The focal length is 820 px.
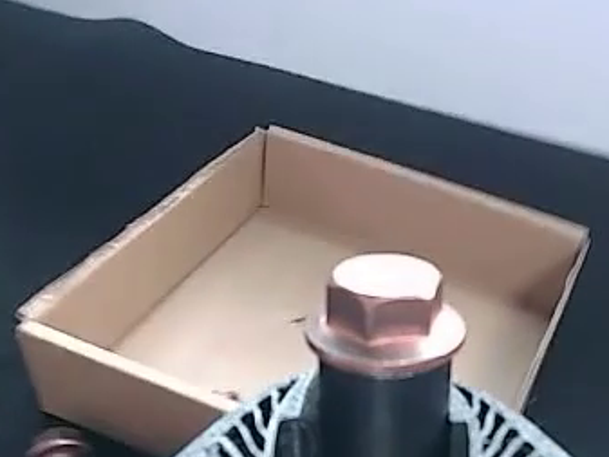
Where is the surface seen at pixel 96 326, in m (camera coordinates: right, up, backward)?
(-0.074, -0.036, -0.308)

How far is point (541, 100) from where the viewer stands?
0.464m

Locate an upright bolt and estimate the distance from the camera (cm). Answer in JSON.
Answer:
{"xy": [382, 311], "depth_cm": 10.6}

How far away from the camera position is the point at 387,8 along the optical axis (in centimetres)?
47.1

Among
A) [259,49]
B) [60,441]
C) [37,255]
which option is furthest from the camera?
[259,49]

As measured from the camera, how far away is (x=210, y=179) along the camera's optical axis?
34.9 centimetres

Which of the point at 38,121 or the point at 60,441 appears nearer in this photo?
the point at 60,441

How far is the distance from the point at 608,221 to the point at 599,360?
11.3 centimetres

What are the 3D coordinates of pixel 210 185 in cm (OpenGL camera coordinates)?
(-3.9, 1.8, -35.1)

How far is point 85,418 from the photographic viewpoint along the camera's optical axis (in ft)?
0.931

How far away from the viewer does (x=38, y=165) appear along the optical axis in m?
0.431

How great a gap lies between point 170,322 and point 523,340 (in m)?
0.146

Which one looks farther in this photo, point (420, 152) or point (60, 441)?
point (420, 152)

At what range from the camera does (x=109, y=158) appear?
0.441m

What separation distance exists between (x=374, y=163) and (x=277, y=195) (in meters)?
0.056

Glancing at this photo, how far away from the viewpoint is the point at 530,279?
0.343 metres

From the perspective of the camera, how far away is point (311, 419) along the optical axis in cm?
11.7

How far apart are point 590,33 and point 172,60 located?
0.852ft
